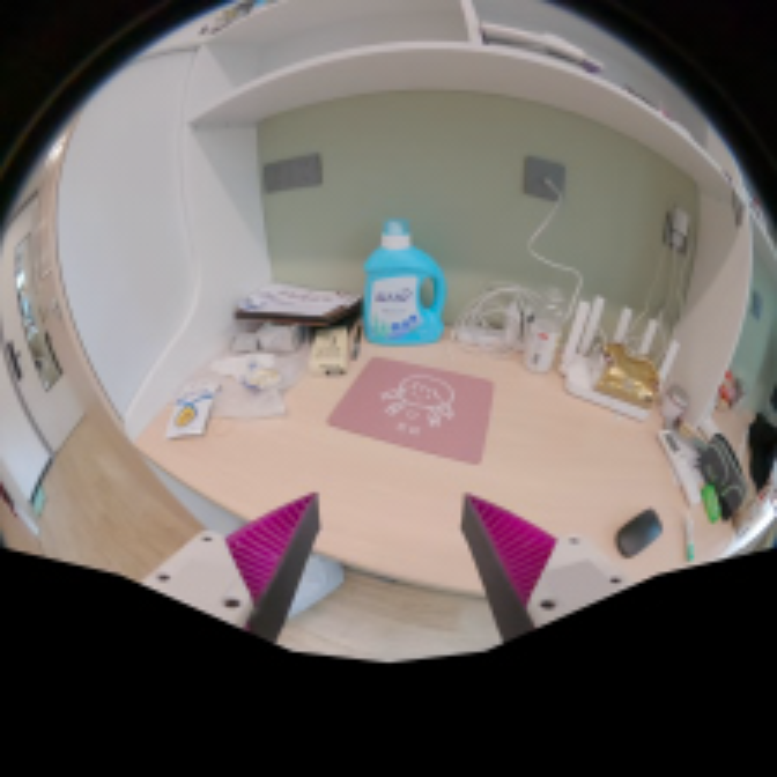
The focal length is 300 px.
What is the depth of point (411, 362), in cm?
64.1
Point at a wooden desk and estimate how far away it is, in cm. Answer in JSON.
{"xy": [383, 487], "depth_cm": 41.1}
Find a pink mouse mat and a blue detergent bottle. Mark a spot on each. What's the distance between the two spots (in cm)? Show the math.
Pink mouse mat: pixel (414, 407), depth ≈ 53.5 cm
Blue detergent bottle: pixel (404, 286), depth ≈ 59.8 cm
Offset across the image ≈ 24.3 cm
Depth offset = 59.8 - 53.5 = 6.3 cm
Total distance = √(offset across the image² + depth offset²) = √(24.3² + 6.3²) = 25.1 cm
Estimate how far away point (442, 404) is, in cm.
54.2
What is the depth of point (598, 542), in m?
0.309
